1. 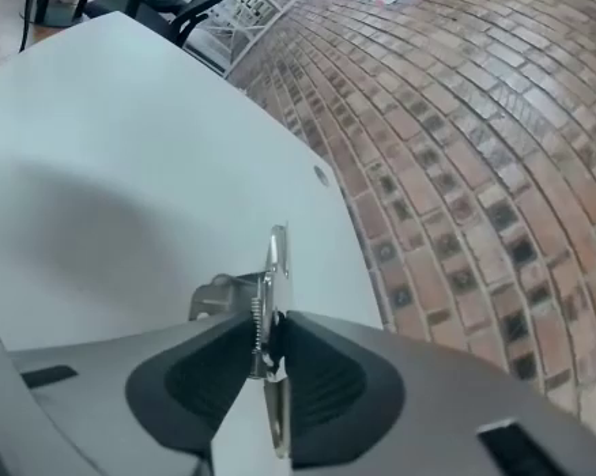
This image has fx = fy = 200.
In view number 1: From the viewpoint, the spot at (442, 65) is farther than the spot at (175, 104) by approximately 19.7cm.
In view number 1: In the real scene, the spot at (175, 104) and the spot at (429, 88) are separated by 58.4cm, point to point.
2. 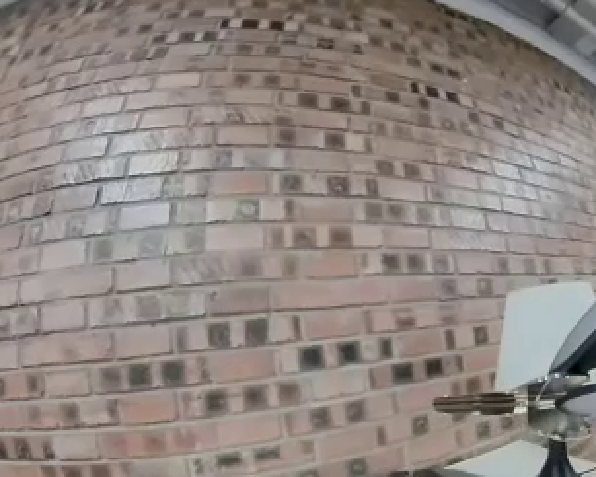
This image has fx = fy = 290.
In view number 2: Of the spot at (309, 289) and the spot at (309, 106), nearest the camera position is the spot at (309, 289).
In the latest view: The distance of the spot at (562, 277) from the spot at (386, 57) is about 83.3cm.
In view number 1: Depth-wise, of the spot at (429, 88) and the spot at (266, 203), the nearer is the spot at (266, 203).
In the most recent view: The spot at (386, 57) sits 81.7cm from the camera.
